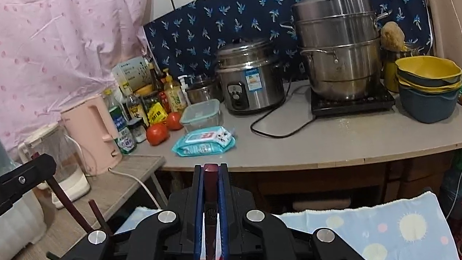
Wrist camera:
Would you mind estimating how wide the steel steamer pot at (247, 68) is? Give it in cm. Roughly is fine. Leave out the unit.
24
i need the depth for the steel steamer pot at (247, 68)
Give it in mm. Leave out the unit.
771
